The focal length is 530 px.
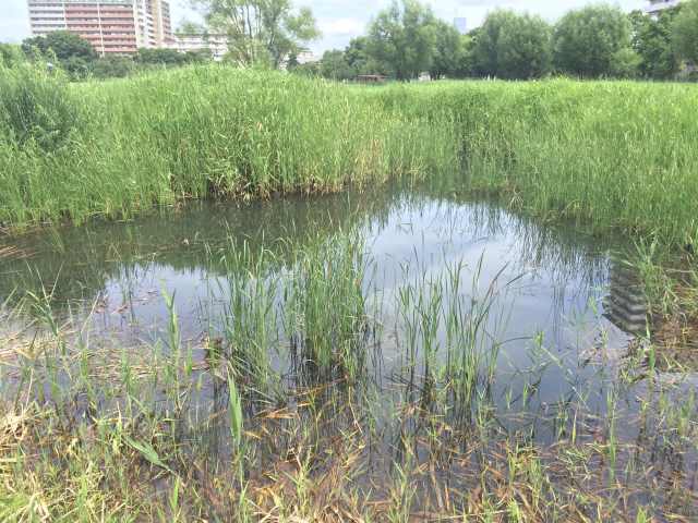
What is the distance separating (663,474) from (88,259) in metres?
5.68

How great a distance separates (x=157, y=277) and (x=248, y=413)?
8.76 feet

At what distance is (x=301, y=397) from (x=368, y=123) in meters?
7.60

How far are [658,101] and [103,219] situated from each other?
9.18m

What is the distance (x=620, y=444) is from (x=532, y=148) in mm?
6603

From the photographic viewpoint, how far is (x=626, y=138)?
22.7 ft

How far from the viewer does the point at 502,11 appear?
5856 centimetres

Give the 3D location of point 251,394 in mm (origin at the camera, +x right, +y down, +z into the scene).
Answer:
(-630, 862, 3396)

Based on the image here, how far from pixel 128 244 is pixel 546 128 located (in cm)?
779

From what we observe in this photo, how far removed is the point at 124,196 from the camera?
24.4ft

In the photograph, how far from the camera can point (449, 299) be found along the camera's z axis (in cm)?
423

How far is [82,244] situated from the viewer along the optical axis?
642 centimetres

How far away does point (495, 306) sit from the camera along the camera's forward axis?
15.3ft

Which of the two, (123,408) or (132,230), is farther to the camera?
(132,230)

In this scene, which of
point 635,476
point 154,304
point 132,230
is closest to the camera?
point 635,476

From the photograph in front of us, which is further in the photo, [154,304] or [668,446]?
[154,304]

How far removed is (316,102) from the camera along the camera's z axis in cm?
928

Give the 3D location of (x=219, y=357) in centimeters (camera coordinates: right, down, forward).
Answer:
(-93, 69, 378)

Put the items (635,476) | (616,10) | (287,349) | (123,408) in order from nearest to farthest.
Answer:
(635,476)
(123,408)
(287,349)
(616,10)

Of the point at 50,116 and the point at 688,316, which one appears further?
the point at 50,116

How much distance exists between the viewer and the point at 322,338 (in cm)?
366

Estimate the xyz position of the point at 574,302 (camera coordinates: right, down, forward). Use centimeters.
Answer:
(203, 37, 475)

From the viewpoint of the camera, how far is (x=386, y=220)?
301 inches
